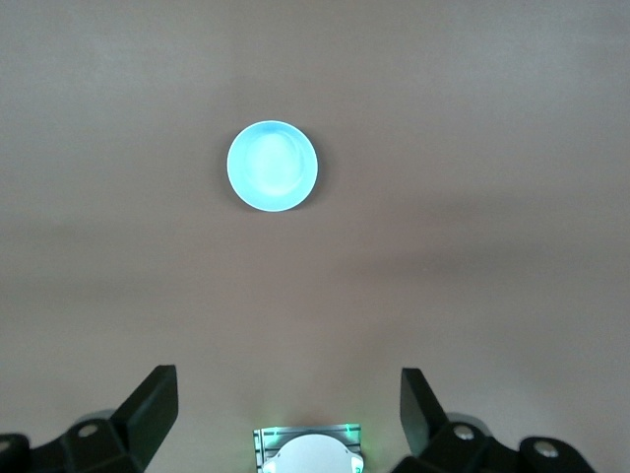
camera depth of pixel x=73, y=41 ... 0.487 m
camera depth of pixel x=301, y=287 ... 0.607 m
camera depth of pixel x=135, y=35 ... 0.488 m
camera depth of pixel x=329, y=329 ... 0.632 m
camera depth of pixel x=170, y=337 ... 0.623 m
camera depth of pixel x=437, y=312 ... 0.632 m
